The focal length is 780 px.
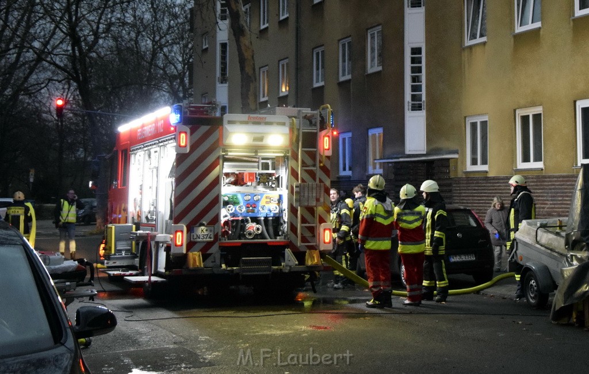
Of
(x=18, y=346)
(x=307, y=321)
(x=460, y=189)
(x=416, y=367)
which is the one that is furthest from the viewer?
(x=460, y=189)

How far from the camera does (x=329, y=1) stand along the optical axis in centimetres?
2547

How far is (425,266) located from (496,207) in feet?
14.8

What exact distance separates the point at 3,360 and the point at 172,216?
301 inches

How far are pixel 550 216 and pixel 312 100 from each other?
11851 mm

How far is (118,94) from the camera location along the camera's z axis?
38188mm

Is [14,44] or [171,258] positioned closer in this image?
[171,258]

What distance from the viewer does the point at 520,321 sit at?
9.16 m

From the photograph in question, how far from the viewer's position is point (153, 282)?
11.5 metres

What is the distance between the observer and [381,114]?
893 inches

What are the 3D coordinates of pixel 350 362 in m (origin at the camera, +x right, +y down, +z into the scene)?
(0.50, 1.56, 6.91)

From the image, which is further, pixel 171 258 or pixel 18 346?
pixel 171 258

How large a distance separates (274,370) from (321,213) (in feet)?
16.7

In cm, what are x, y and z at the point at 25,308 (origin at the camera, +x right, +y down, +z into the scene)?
(-129, 58, 373)

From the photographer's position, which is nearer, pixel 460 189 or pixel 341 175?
pixel 460 189

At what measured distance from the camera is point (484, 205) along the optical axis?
61.1 feet

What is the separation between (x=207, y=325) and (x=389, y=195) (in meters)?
13.2

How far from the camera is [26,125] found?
4444 centimetres

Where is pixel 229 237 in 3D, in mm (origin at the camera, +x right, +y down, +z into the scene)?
(-944, 734, 11352)

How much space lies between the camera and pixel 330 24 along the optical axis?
83.8ft

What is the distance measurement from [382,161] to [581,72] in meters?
7.10

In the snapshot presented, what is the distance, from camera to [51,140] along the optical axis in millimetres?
53219

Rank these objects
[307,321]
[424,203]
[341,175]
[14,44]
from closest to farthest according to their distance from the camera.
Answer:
[307,321] < [424,203] < [341,175] < [14,44]
